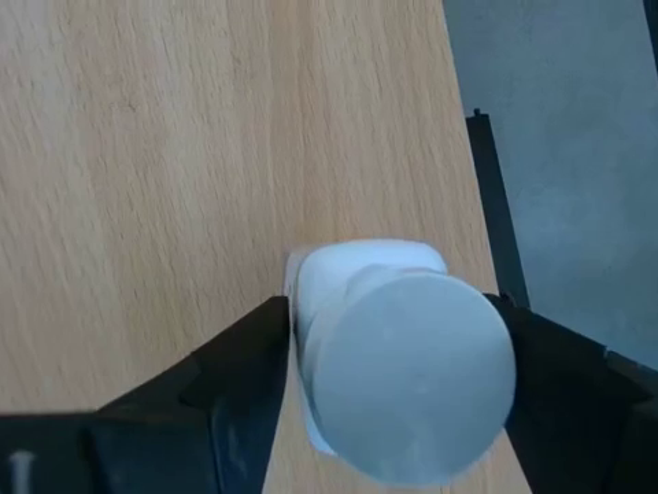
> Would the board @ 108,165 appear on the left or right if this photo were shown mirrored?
Right.
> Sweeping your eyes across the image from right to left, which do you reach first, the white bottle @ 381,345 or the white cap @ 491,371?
The white cap.
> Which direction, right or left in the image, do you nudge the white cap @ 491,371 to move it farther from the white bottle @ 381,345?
Right.
